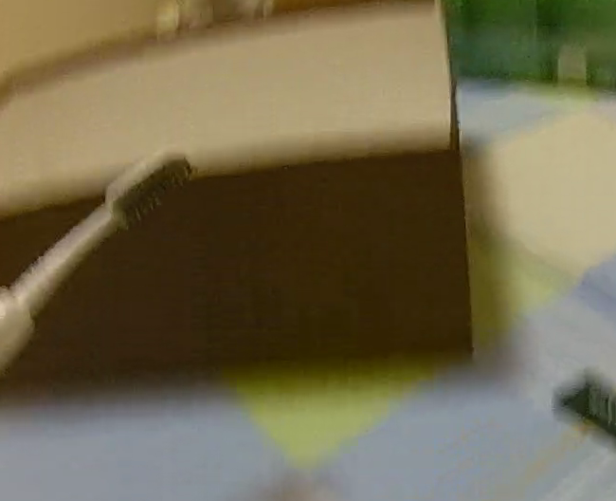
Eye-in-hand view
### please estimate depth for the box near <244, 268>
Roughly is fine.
approximately 311 millimetres

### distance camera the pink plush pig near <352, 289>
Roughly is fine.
I can't spot any pink plush pig.

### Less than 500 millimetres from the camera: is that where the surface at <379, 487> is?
yes

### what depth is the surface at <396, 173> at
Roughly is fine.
approximately 276 millimetres

